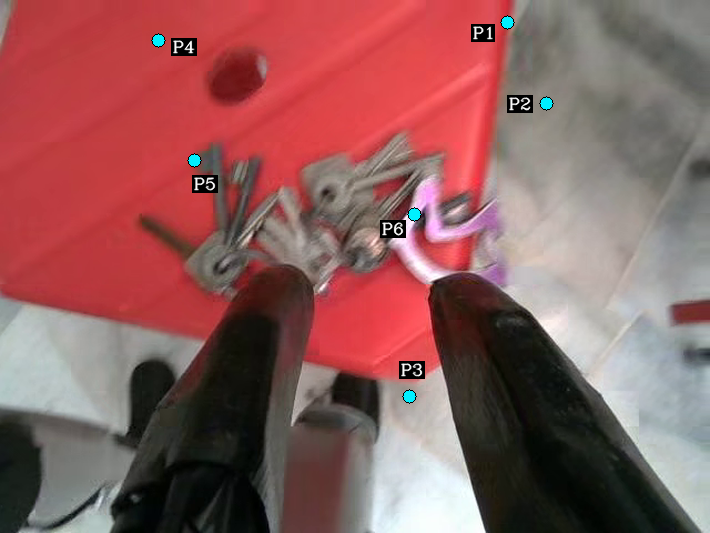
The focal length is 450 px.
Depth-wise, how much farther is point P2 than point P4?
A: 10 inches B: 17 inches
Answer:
B
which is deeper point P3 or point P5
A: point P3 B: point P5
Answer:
A
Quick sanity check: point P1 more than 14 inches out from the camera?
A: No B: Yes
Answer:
A
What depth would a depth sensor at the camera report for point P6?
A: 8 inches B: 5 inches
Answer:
A
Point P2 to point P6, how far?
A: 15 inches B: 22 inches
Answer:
B
